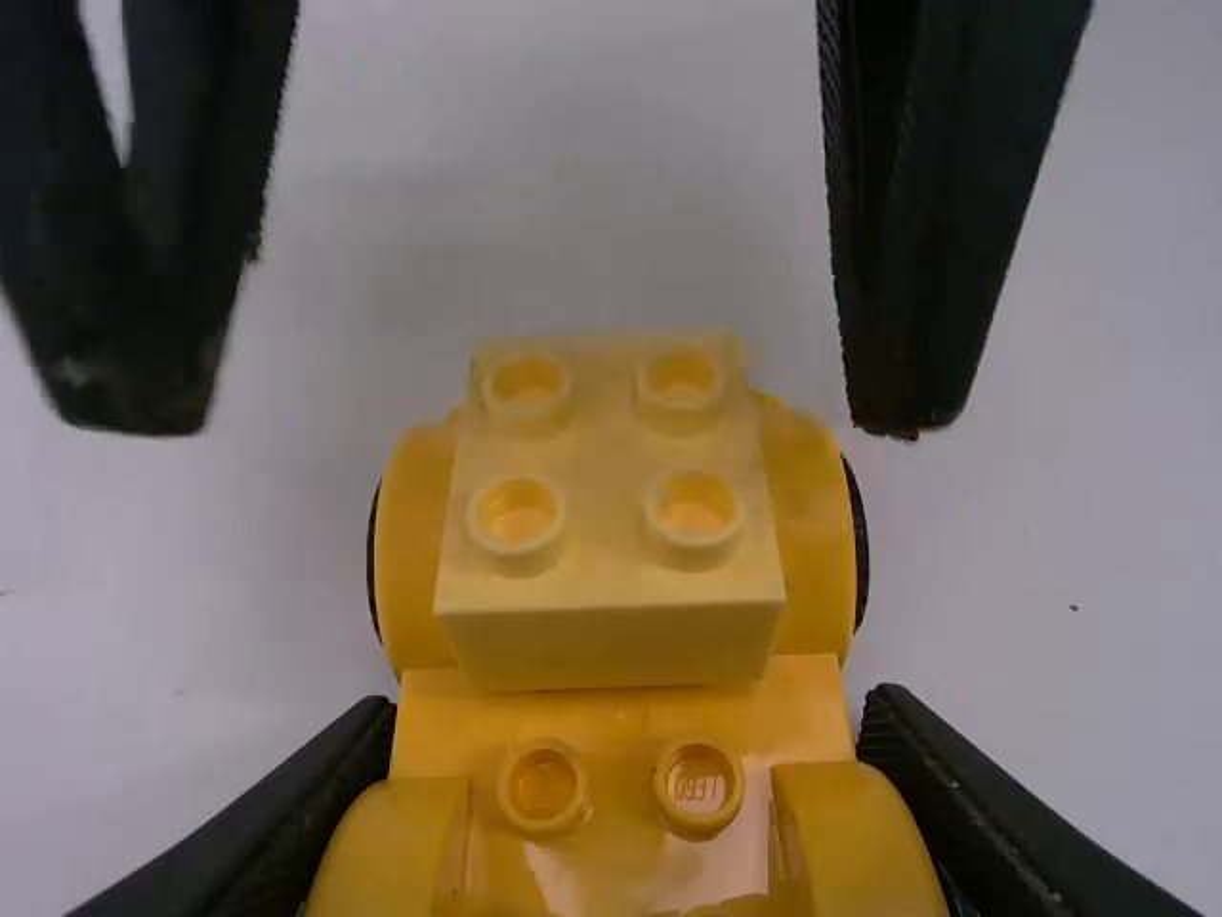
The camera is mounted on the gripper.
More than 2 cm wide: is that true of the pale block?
yes
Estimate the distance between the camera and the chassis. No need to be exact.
about 8 cm
